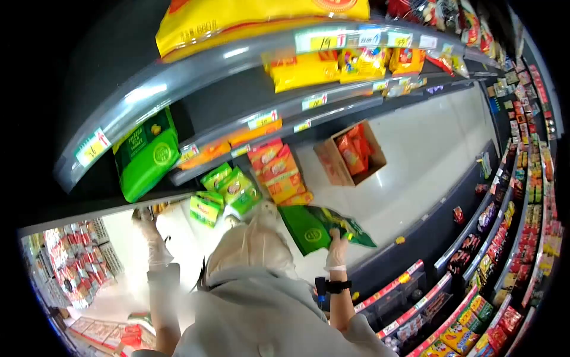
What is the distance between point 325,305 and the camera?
0.42m

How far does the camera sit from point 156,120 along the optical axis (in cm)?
35.9

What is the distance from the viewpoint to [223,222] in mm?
1184

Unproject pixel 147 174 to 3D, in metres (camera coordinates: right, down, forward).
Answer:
(-0.354, -0.014, 0.351)

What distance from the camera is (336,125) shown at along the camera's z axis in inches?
47.63

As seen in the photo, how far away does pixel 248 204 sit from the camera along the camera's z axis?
1.20 m

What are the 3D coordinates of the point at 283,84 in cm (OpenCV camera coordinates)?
(-2.0, -25.9, 44.6)

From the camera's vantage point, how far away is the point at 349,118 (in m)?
1.25

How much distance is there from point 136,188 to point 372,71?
2.578 feet

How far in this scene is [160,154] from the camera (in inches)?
13.87

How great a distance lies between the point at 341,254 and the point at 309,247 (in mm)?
95

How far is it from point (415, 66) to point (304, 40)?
641 millimetres

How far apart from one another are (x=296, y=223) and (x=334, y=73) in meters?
0.47

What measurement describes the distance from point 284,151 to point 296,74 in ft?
2.44

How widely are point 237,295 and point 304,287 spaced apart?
143 mm

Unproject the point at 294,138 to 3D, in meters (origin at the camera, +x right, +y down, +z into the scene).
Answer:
(0.024, -0.279, 1.215)

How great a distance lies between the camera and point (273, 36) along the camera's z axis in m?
0.18

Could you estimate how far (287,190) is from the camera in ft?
3.92
